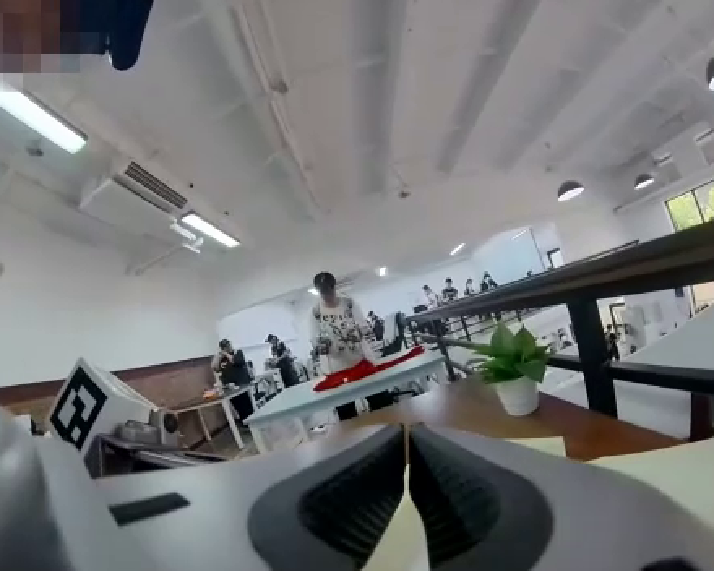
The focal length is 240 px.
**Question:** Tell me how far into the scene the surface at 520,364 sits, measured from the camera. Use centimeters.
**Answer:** 40.7 centimeters.

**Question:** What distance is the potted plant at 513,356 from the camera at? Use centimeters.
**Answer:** 43.2 centimeters.

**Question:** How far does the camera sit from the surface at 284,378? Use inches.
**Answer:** 191.6 inches.

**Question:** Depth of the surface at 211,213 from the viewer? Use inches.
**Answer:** 135.0 inches.

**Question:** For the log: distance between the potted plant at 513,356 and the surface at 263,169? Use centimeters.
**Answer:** 360.8 centimeters.

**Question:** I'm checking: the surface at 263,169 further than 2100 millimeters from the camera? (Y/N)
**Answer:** Y.

